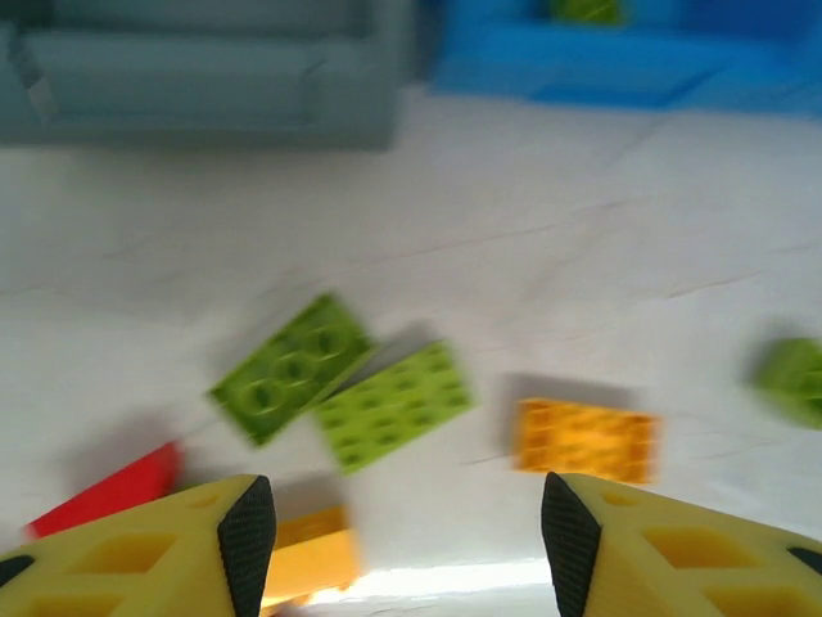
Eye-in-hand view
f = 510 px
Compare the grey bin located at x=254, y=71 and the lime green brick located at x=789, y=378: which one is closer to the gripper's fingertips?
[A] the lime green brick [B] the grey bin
[B] the grey bin
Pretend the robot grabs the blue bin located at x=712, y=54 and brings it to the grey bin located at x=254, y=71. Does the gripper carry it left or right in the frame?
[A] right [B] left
[B] left
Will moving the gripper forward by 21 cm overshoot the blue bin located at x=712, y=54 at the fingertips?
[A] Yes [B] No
[A] Yes
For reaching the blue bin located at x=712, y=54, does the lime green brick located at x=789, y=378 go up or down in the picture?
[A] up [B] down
[A] up
